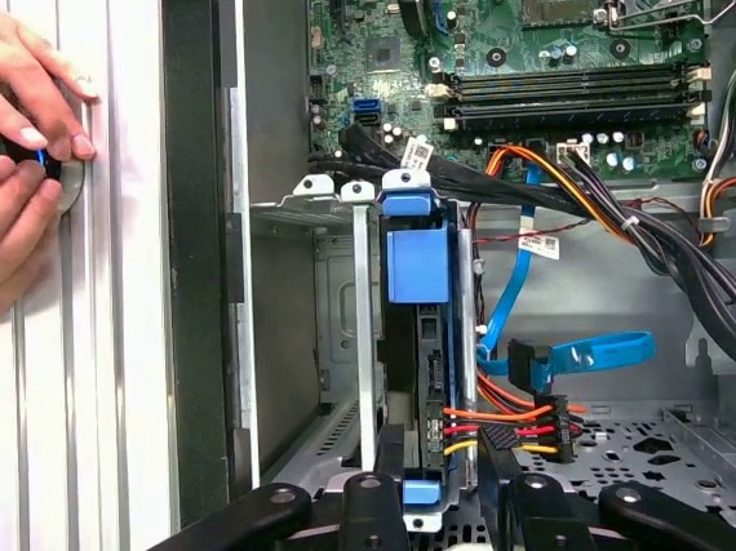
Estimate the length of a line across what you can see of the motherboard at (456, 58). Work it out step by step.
Actual span ≈ 24.5 cm
Edge pixels: (310, 58), (705, 58)
Span in the image = 705 - 310 = 395 px
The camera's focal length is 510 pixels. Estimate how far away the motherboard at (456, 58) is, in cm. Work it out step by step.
Distance from the camera = focal length · actual span / span in the image = 510 · 24.5 / 395 = 31.6 cm
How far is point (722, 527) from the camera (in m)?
0.097
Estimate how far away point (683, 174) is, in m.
0.309
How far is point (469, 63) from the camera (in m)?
0.323
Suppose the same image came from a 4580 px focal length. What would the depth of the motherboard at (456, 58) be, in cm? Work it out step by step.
Distance from the camera = focal length · actual span / span in the image = 4580 · 24.5 / 395 = 284.1 cm
